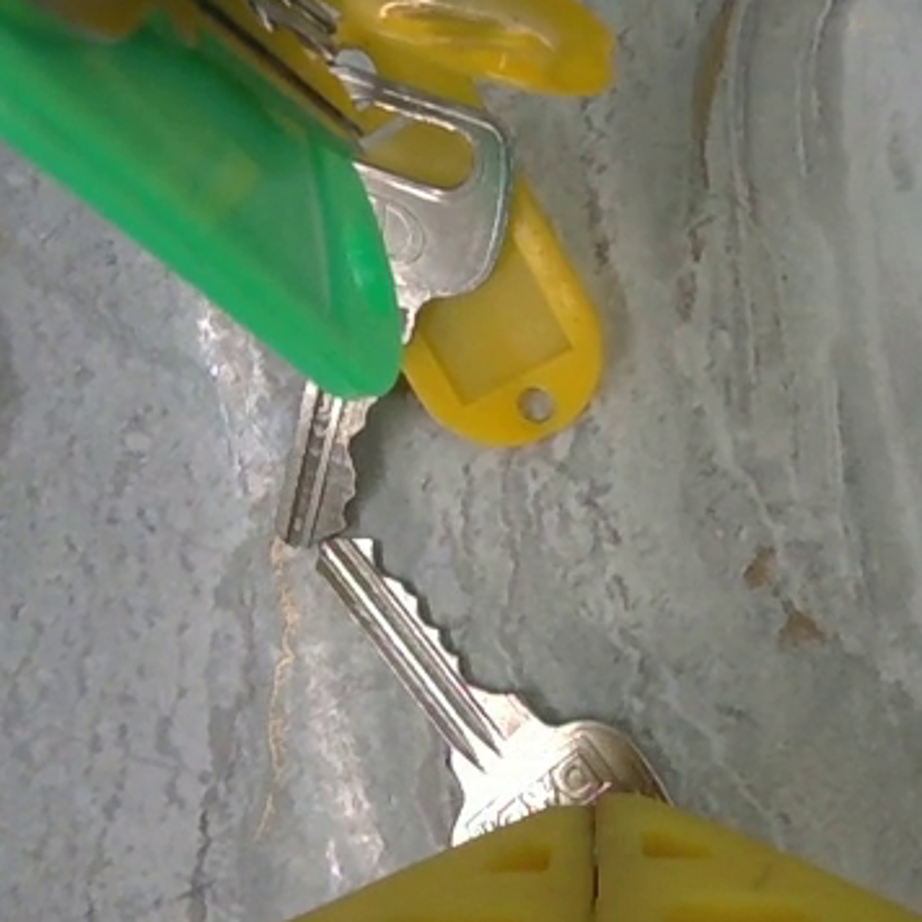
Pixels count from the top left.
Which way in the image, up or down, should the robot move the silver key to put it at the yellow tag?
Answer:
up
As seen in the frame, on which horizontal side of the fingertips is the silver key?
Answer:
left
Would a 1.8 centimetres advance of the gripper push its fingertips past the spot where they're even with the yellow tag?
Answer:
no
